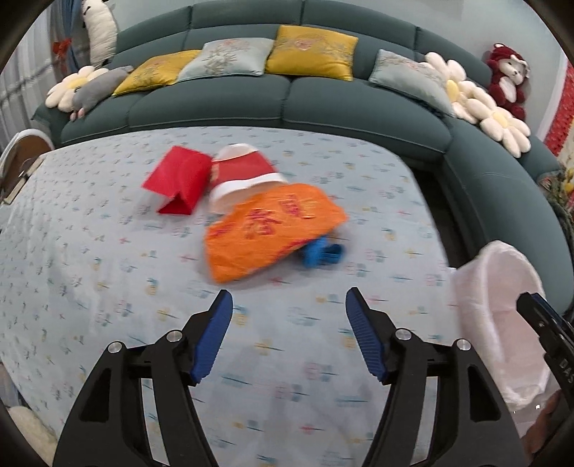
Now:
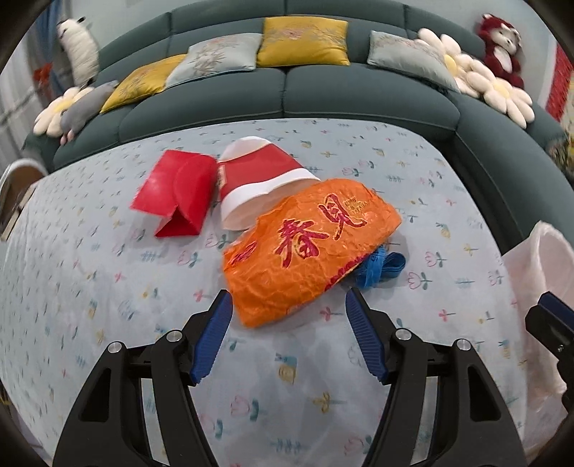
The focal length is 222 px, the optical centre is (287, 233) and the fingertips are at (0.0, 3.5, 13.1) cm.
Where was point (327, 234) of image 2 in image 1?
[282, 221]
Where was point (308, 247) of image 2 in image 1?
[267, 228]
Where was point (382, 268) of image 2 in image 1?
[322, 253]
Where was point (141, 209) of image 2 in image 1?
[150, 190]
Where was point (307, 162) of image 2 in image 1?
[285, 168]
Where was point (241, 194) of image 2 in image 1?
[227, 187]
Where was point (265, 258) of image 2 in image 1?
[235, 233]
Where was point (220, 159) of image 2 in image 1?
[215, 159]
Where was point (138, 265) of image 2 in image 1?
[140, 233]
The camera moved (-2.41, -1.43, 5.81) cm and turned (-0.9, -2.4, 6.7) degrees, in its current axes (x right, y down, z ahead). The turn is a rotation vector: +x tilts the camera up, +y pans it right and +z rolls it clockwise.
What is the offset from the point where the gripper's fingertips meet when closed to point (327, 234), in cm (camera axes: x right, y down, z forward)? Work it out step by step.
In image 1: (282, 221)
Lens distortion: small
Without the rotation = (282, 221) rotated by (0.9, 2.4, -6.7) degrees = (290, 218)
Parallax in x = 290 − 327 = -37 px
Pixels from centre = 290 − 287 = 3 px
Depth = (focal length × move right − pixels from centre × move ahead) / parallax = (222 × (-2.41) − 3 × 5.81) / (-37) = (-535.02 − 17.43) / (-37) = -552.45 / (-37) = 14.9 cm
Right of the camera = (x − centre x) × depth / focal length = (327 − 287) × 14.9 / 222 = 2.7 cm
Down from the camera = (y − centre y) × depth / focal length = (234 − 233) × 14.9 / 222 = 0.1 cm
Offset = (right, down, depth) − fingertips = (2.7, 0.1, 14.9) − (0.0, 3.5, 13.1) = (2.7, -3.4, 1.8) cm
Between the fingers? no
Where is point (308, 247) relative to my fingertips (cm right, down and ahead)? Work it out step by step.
In image 1: (267, 228)
Lens distortion: small
Without the rotation = (267, 228) rotated by (0.9, 2.4, -6.7) degrees = (276, 226)
Parallax in x = 276 − 308 = -32 px
Pixels from centre = 276 − 287 = -11 px
Depth = (focal length × move right − pixels from centre × move ahead) / parallax = (222 × (-2.41) − (-11) × 5.81) / (-32) = (-535.02 − (-63.91)) / (-32) = -471.11 / (-32) = 14.7 cm
Right of the camera = (x − centre x) × depth / focal length = (308 − 287) × 14.7 / 222 = 1.4 cm
Down from the camera = (y − centre y) × depth / focal length = (247 − 233) × 14.7 / 222 = 0.9 cm
Offset = (right, down, depth) − fingertips = (1.4, 0.9, 14.7) − (0.0, 3.5, 13.1) = (1.4, -2.6, 1.6) cm
Between the fingers? no
